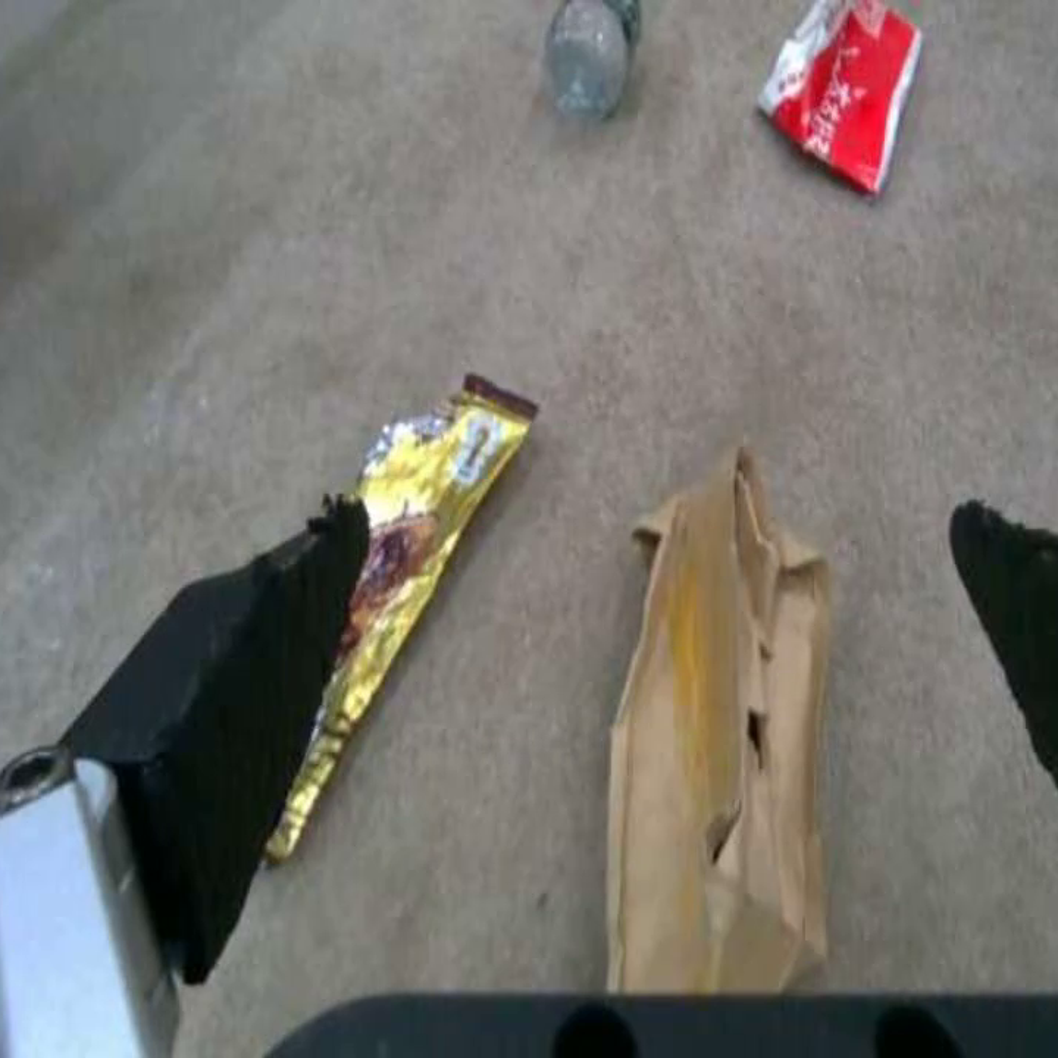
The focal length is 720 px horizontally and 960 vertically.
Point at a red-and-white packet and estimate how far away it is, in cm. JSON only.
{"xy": [842, 88], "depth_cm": 50.5}
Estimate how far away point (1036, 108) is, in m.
0.511
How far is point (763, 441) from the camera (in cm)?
39.2
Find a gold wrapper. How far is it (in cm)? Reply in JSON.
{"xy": [412, 542], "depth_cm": 35.9}
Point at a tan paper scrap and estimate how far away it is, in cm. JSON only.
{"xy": [719, 764], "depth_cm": 25.9}
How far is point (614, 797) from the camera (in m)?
0.279
